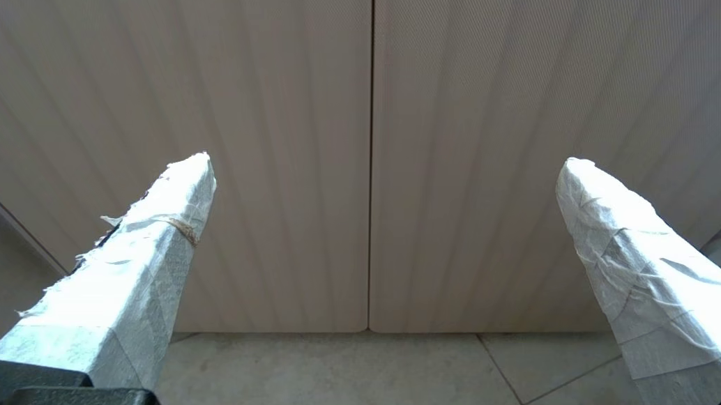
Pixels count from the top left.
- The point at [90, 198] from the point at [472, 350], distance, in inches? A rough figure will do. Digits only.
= 26
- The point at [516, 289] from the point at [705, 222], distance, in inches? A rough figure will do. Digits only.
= 10
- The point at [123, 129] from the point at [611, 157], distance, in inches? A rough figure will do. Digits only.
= 19
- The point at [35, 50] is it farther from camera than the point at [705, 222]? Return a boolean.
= false
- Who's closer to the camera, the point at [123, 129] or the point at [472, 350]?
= point at [123, 129]
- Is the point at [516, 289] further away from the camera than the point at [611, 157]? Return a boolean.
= true
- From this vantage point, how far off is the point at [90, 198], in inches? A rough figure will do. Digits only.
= 20
